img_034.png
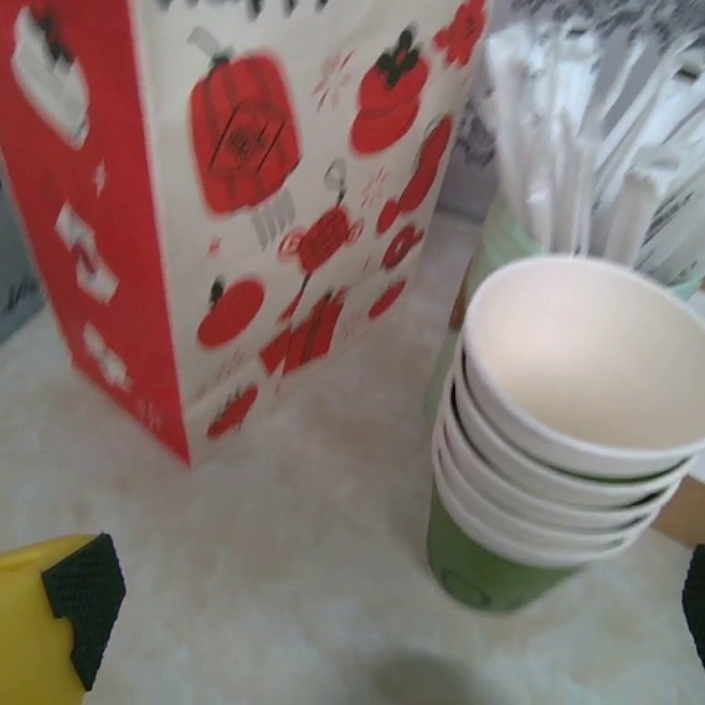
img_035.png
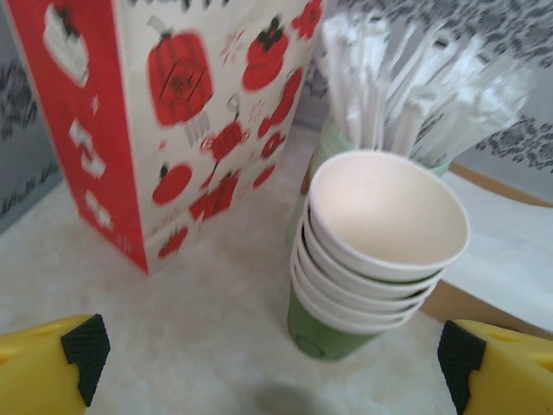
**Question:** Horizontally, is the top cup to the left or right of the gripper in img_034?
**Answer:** right

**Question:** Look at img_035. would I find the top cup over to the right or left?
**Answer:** right

